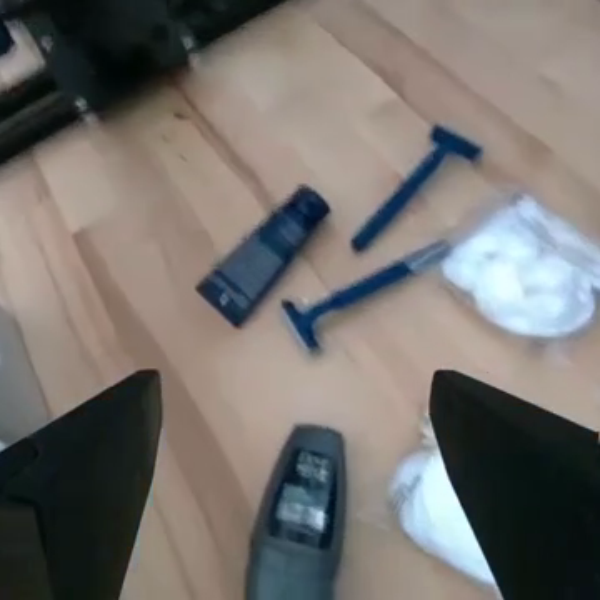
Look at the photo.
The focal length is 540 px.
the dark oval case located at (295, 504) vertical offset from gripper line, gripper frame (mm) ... down by 130
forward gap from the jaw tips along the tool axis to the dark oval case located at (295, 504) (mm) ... 123
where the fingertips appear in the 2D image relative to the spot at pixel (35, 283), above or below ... below
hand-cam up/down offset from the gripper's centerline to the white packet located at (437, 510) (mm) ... down by 129
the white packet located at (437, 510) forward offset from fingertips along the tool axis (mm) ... 116
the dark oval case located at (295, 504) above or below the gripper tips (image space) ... below
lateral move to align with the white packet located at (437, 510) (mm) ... right by 81
